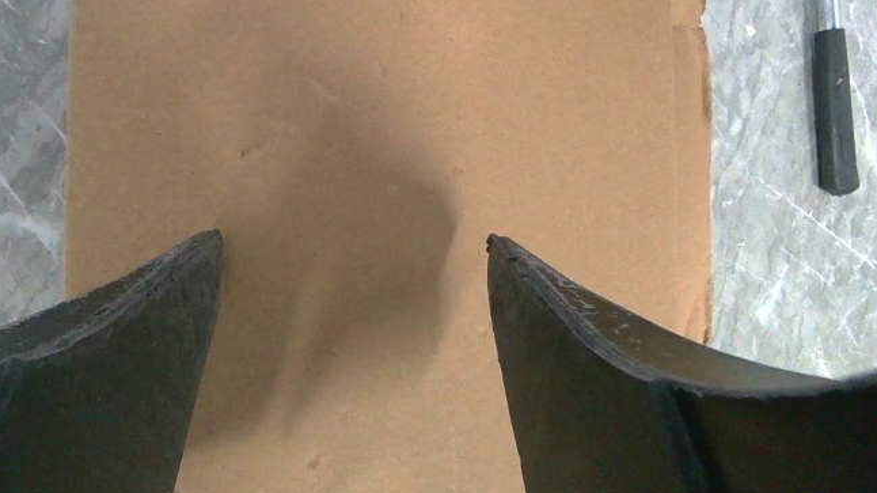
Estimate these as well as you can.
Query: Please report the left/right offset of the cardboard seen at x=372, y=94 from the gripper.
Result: Right 0.4 cm
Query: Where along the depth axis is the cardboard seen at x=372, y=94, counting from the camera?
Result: Approximately 16.2 cm
